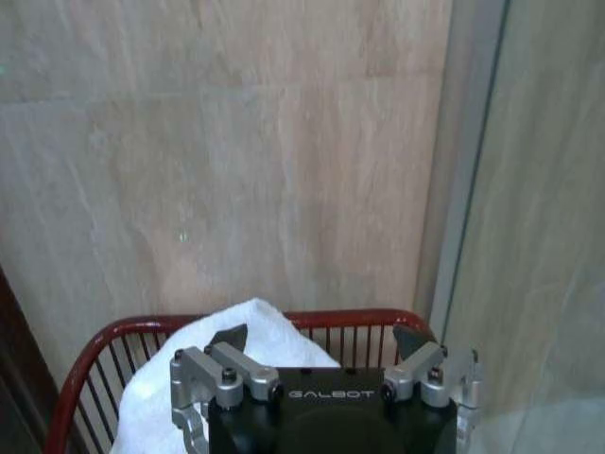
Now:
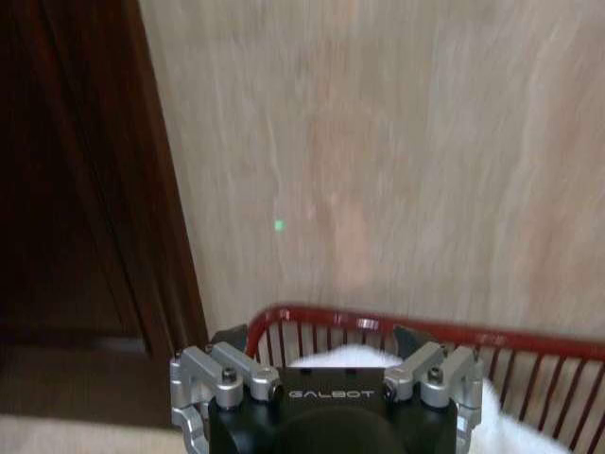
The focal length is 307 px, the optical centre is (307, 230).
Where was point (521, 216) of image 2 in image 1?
[296, 224]
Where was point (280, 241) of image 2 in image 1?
[104, 268]
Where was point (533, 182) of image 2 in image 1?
[299, 199]
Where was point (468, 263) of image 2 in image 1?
[267, 265]
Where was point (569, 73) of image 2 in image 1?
[303, 121]
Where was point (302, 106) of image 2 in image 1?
[99, 152]
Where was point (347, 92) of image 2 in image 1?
[136, 139]
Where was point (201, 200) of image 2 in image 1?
[15, 241]
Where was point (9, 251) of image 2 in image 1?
out of view
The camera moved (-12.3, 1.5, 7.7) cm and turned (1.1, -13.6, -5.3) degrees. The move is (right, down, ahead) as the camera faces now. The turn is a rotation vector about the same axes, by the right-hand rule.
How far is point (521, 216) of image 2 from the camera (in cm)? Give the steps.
In image 1: (296, 224)
Lens distortion: small
With the camera's turn undone = (296, 224) rotated by (-1.1, 13.6, 5.3) degrees = (370, 232)
Disparity in x = 370 - 521 = -151 px
Pixels from centre = 370 - 307 = 63 px
Depth = (focal length * move right - pixels from centre * move ahead) / disparity = (307 * (-12.3) - 63 * 7.7) / (-151) = (-3776.1 - 485.1) / (-151) = -4261.2 / (-151) = 28.2 cm
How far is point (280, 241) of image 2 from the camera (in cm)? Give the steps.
In image 1: (104, 268)
Lens distortion: small, but non-square pixels can throw off triangulation
Estimated depth ~ 33.1 cm
